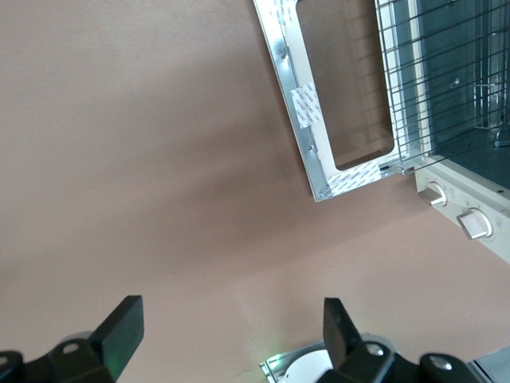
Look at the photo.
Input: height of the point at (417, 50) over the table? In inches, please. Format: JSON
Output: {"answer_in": 1.6}
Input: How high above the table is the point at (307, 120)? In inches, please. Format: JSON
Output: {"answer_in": 1.4}
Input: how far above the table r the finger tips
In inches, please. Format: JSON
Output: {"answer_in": 11.6}
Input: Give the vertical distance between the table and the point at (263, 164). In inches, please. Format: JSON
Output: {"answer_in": 0.0}
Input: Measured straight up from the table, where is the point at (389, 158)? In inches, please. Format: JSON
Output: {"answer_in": 1.4}
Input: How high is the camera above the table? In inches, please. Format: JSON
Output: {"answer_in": 16.2}
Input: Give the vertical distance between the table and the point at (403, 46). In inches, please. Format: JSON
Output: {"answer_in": 1.6}
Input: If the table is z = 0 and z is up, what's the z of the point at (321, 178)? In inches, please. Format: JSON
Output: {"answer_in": 1.3}
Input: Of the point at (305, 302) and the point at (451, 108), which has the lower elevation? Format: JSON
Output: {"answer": "point at (305, 302)"}
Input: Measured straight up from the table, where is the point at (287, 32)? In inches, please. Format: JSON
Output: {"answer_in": 1.3}
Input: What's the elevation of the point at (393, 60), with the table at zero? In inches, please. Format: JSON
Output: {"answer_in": 1.5}
